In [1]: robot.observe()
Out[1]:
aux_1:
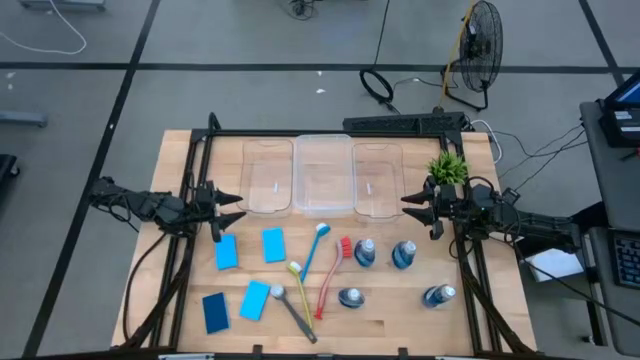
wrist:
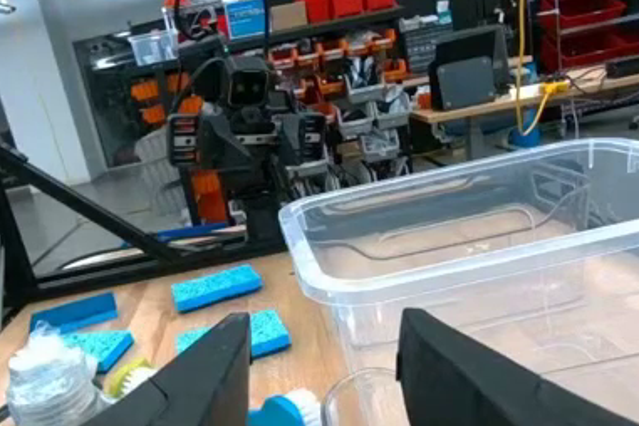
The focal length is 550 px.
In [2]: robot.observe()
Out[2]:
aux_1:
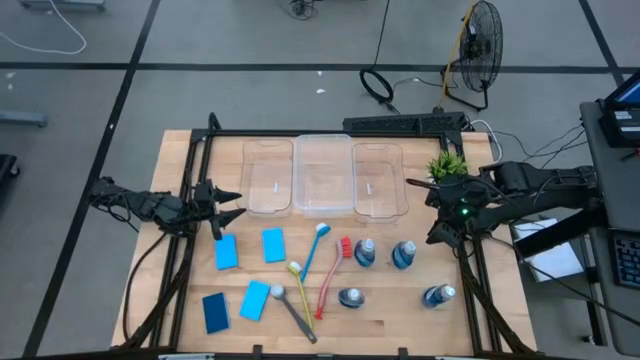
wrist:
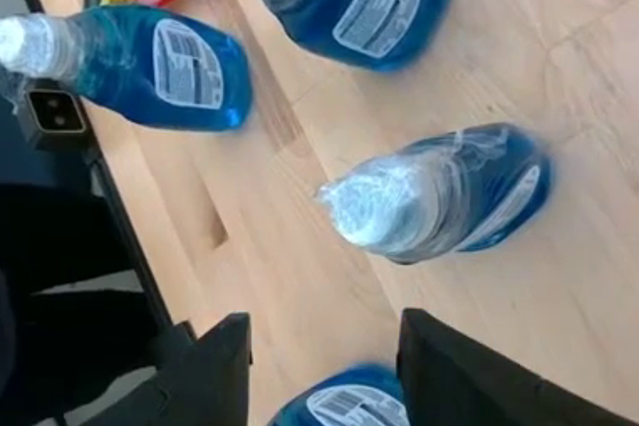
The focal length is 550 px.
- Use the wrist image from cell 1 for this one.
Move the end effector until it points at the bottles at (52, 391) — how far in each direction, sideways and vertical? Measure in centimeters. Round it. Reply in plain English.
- To face the bottles at (52, 391) head-on, the hand should translate 9 centimeters left and 7 centimeters down.
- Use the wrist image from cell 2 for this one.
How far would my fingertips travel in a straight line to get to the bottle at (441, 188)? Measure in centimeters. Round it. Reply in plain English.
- The bottle at (441, 188) is located 8 centimeters from the end effector's fingertips.
